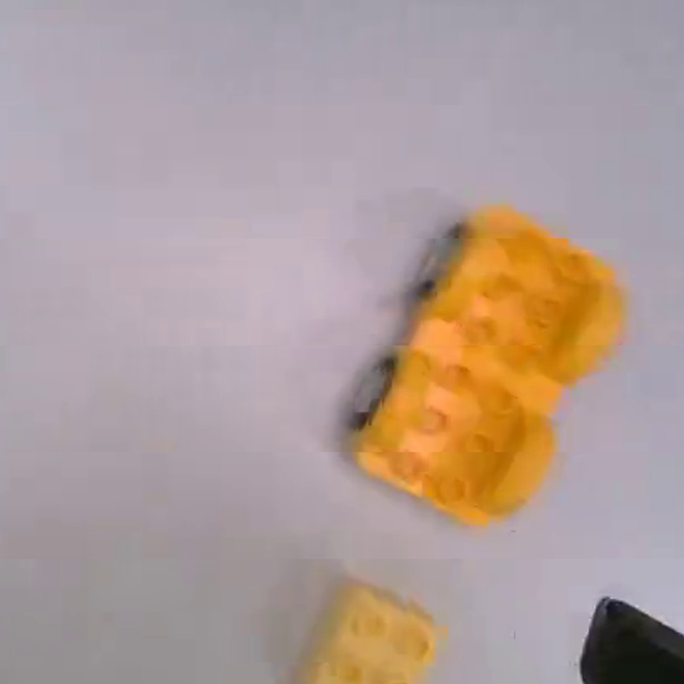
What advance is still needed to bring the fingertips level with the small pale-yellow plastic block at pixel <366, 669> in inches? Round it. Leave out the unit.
3

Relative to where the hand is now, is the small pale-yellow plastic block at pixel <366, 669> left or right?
right

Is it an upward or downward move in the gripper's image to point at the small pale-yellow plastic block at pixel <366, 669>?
down

